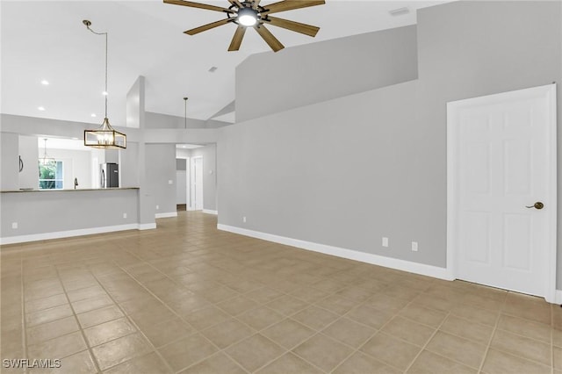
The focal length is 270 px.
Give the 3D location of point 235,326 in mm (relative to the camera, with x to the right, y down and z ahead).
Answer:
(-383, 1179, 2328)

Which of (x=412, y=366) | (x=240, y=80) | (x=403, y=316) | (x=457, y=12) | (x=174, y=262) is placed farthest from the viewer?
(x=240, y=80)

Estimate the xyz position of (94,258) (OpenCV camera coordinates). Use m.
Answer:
(-2.98, 1.14, 4.39)

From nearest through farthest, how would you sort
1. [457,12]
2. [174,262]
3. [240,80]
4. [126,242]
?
[457,12]
[174,262]
[126,242]
[240,80]

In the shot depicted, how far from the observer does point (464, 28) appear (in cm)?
326

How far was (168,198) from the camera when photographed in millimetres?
9266

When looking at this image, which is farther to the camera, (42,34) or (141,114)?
(141,114)

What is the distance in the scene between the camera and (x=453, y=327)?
2.28 m

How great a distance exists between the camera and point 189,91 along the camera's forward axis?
773 cm

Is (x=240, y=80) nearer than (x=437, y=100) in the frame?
No

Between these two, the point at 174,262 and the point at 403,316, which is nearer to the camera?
the point at 403,316

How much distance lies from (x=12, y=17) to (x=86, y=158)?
415 inches

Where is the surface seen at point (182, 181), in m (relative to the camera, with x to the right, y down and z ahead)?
(-4.56, -0.26, 12.69)

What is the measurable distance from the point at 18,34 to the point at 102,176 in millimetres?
6083

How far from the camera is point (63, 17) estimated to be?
4.27m

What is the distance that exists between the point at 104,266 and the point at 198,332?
2.57 metres

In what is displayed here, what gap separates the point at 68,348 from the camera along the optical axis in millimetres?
2010

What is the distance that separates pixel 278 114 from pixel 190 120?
5430mm

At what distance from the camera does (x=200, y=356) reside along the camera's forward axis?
1.93 m

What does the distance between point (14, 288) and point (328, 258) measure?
4.02 meters

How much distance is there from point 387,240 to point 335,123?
2.02 meters

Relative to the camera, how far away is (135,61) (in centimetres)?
587

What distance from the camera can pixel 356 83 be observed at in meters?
4.73
